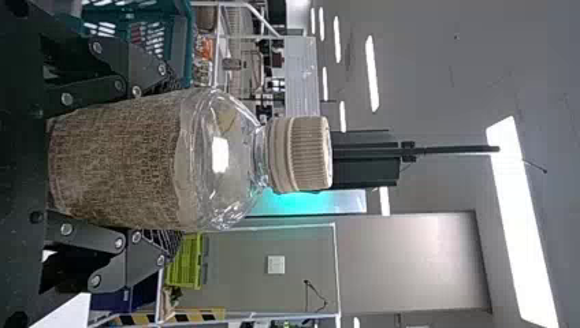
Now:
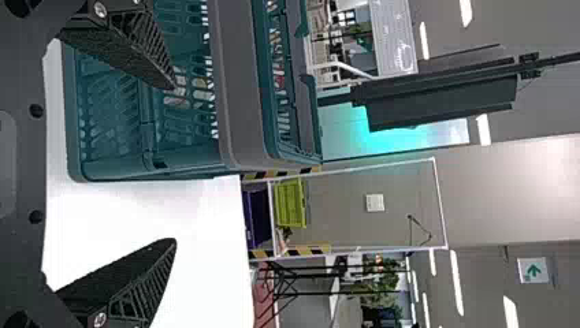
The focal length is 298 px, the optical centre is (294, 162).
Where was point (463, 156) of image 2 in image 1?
[359, 224]
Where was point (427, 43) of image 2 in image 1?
[345, 118]
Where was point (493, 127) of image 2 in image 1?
[390, 200]
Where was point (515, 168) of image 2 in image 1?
[401, 239]
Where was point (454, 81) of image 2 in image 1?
[350, 155]
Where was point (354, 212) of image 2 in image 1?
[254, 274]
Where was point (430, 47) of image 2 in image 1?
[347, 123]
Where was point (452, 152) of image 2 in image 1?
[350, 219]
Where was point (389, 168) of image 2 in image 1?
[293, 230]
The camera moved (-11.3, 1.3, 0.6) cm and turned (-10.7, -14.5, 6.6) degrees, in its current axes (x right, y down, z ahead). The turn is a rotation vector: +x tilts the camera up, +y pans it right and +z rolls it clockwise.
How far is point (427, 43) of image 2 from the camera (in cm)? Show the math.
In image 1: (345, 118)
Lens distortion: small
Corrected for the turn = (345, 118) rotated by (10.7, 14.5, -6.6) degrees = (423, 41)
Disparity in x = 423 - 427 = -4 px, too small to triangulate
Depth ≈ 560.5 cm
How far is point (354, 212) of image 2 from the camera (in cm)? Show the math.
In image 1: (254, 274)
Lens distortion: small
Corrected for the turn = (254, 274) rotated by (10.7, 14.5, -6.6) degrees = (339, 213)
Disparity in x = 339 - 354 = -15 px
Pixels from centre = 339 - 294 = 45 px
Depth = (focal length · move right - pixels from centre · move ahead) / disparity = (298 · (-11.3) - 45 · 0.6) / (-15) = (-3367.4 - 27) / (-15) = -3394.4 / (-15) = 226.3 cm
